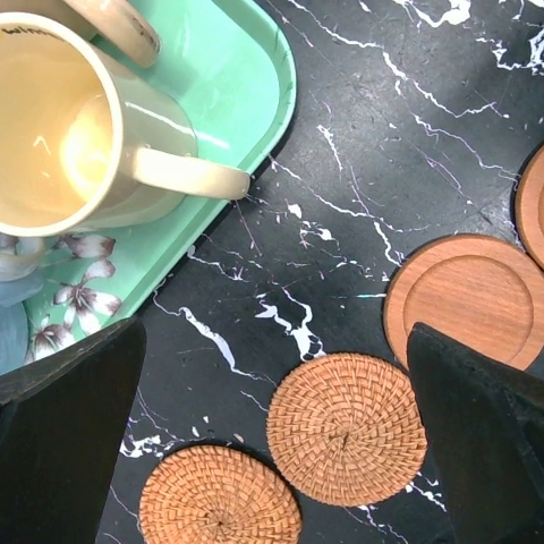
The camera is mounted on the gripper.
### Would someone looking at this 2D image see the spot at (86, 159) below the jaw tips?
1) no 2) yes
1

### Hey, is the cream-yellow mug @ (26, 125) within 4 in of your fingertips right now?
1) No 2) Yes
1

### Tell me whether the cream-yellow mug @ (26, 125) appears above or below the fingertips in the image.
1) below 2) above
2

